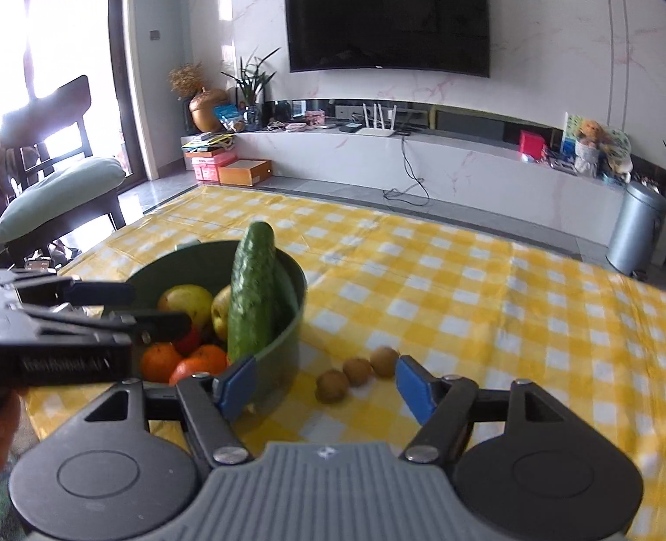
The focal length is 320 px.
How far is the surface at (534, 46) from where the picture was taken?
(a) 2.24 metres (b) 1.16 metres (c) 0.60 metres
(b)
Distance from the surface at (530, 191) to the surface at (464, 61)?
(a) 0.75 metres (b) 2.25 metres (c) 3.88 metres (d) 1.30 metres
(a)
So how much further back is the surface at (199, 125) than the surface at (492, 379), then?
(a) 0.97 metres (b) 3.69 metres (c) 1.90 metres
(c)
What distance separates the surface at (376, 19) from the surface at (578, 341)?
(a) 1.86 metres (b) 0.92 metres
(a)
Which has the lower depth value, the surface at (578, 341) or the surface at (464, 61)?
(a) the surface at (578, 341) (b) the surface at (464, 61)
(a)
